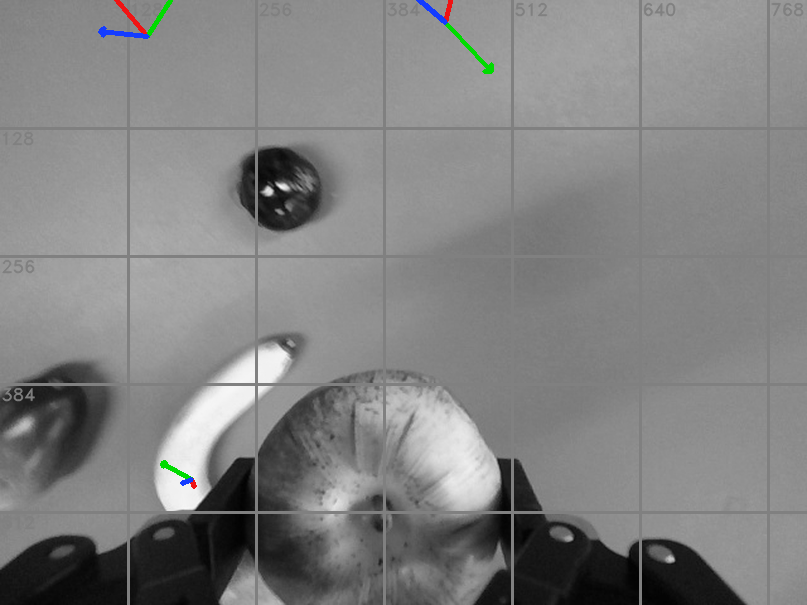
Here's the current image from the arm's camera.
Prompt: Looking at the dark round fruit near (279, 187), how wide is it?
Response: 5.8 cm.

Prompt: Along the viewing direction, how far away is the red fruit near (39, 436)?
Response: 36.2 cm.

